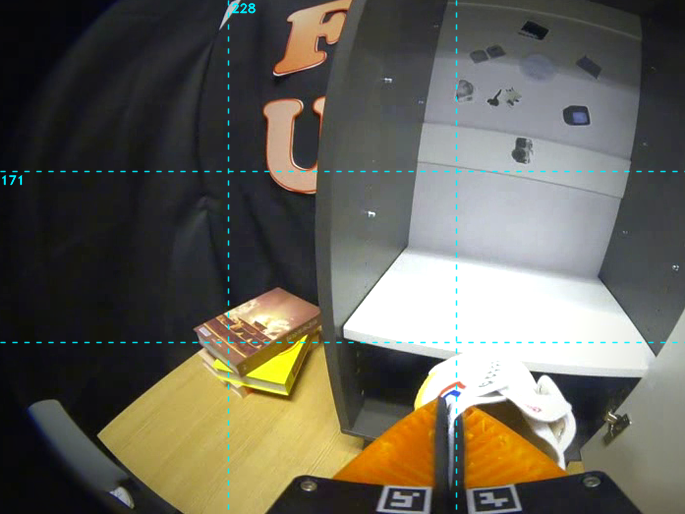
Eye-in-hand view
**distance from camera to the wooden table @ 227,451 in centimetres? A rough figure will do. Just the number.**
43

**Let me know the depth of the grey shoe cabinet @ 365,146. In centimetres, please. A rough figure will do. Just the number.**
28

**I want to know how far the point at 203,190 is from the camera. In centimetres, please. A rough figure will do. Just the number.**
89

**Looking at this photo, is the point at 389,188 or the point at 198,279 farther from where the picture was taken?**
point at 198,279

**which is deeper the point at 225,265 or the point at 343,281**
point at 225,265

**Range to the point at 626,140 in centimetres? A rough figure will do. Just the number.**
31

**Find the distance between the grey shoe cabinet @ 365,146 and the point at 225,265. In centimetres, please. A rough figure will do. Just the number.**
79

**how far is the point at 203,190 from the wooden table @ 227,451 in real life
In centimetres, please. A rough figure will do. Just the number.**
77

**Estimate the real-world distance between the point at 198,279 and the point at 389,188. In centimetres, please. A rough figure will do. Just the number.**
77

